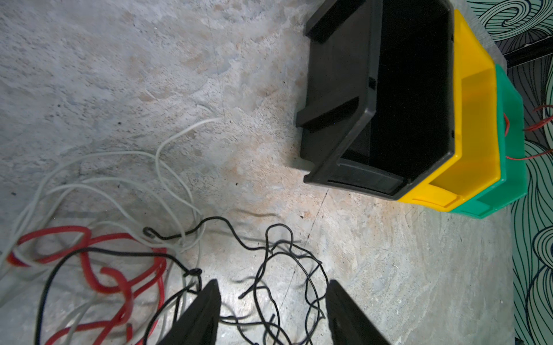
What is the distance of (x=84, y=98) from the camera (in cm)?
11.4

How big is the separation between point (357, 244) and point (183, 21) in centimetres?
25.2

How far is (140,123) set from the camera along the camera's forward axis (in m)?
0.127

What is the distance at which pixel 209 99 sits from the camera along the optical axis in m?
0.149

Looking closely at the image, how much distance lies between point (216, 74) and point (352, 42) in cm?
10.4

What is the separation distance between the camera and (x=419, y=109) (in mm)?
190

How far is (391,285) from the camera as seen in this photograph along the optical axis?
0.798 feet

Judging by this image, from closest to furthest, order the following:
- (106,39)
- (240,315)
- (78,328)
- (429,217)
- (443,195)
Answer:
(78,328) < (106,39) < (240,315) < (443,195) < (429,217)

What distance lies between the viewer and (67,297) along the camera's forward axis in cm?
10.6

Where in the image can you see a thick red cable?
[60, 229]

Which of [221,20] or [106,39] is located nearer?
[106,39]

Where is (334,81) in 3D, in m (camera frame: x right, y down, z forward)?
(0.050, -0.072, 0.155)

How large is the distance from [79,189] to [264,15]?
18.9 centimetres

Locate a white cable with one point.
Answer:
(157,155)

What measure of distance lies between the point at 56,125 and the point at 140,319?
11.7 centimetres

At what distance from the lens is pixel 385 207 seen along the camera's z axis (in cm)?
24.6

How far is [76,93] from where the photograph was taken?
0.369 feet

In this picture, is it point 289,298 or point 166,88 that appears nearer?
point 166,88

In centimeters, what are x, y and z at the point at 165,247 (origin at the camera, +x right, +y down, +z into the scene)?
(-7.1, 4.3, 12.9)
